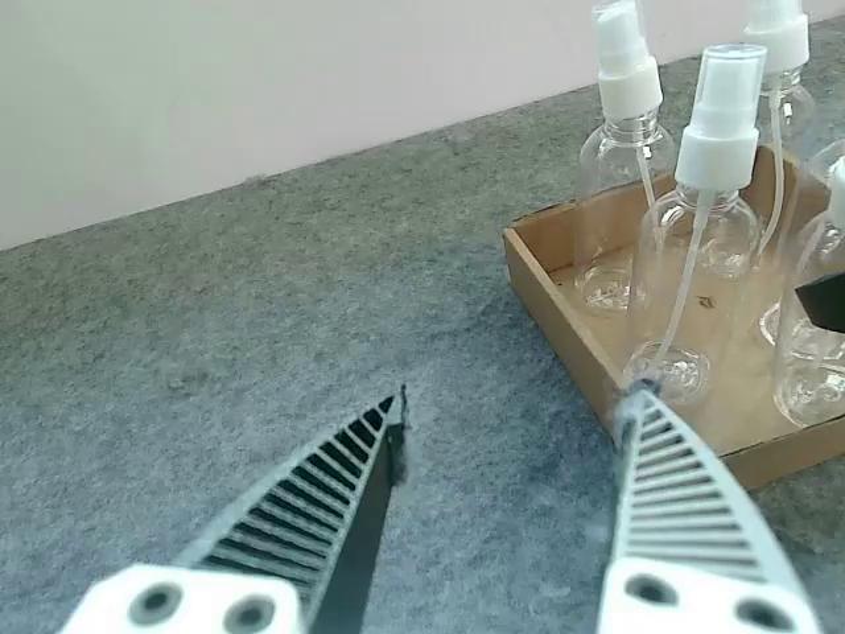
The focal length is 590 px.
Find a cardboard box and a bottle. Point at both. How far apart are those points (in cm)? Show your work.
Cardboard box: pixel (741, 423), depth ≈ 25.3 cm
Bottle: pixel (700, 231), depth ≈ 20.6 cm
Offset across the image ≈ 8.4 cm
Depth offset = 25.3 − 20.6 = 4.7 cm
Straight-line distance = √(offset across the image² + depth offset²) = √(8.4² + 4.7²) = 9.6 cm
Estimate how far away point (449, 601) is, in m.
0.22
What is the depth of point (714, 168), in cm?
18.9
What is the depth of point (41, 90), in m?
0.40
